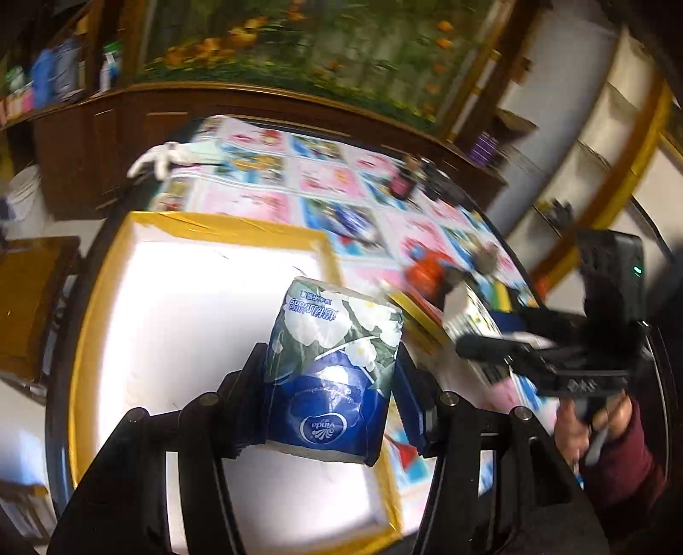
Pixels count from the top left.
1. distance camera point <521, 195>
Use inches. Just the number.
54.5
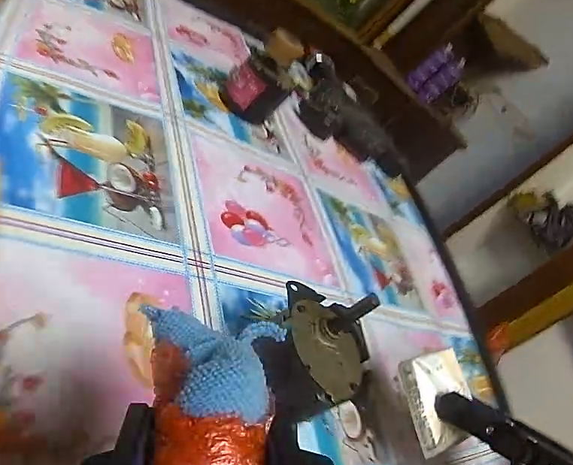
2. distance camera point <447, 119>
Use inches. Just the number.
67.2
